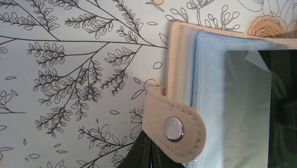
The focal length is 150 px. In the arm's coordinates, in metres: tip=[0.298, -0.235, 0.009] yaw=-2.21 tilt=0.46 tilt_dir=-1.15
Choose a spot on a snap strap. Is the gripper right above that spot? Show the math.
Snap strap: pixel (174, 128)
Spot straight below the gripper: (151, 137)
Offset right in the picture ≈ 0.000 m
Offset up in the picture ≈ 0.018 m
Picture right, in the arm's axes = (cos(yaw), sin(yaw)) = (cos(-2.21), sin(-2.21)) = (-0.597, -0.803)
Picture up, in the arm's axes = (-sin(yaw), cos(yaw)) = (0.803, -0.597)
Move = offset right · picture right + offset up · picture up = 0.000 · (-0.597, -0.803) + 0.018 · (0.803, -0.597) = (0.014, -0.011) m
New position = tip + move = (0.298, -0.235) + (0.014, -0.011) = (0.312, -0.246) m
Distance to move = √(0.014² + (-0.011)²) = 0.018 m
Lined up (within 0.02 m)? 0.018 < 0.02, so yes
